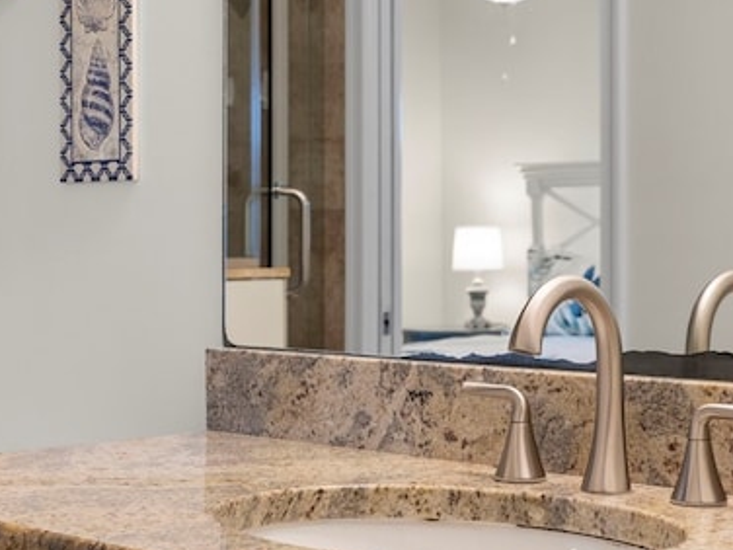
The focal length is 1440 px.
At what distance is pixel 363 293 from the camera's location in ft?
5.77

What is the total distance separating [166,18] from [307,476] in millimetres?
751

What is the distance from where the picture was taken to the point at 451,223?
1638mm

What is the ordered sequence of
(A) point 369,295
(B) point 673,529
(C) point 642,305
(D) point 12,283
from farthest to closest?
1. (D) point 12,283
2. (A) point 369,295
3. (C) point 642,305
4. (B) point 673,529

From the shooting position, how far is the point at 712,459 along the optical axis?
1343mm

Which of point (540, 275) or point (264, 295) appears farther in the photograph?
point (264, 295)

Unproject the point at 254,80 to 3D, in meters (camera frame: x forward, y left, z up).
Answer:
(1.89, 0.15, 0.25)

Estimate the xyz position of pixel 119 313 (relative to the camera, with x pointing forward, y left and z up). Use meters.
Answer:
(2.02, 0.34, -0.05)

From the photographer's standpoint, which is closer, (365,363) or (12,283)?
(365,363)

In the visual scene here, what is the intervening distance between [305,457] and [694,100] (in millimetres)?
590

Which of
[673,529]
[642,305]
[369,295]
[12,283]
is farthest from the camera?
[12,283]

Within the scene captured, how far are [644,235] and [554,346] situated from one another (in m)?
0.17

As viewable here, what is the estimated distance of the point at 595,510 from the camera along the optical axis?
1.35 m

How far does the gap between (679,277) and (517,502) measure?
0.92 ft

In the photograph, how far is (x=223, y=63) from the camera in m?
1.92

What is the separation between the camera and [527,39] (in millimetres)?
1549

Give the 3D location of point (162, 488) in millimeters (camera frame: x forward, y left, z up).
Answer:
(1430, 201, -211)

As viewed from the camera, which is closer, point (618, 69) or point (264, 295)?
point (618, 69)

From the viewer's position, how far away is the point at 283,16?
6.10 feet

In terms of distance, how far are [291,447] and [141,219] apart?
0.45m

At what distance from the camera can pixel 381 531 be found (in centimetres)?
143

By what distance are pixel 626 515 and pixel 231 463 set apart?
48 centimetres

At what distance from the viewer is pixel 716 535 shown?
120 centimetres
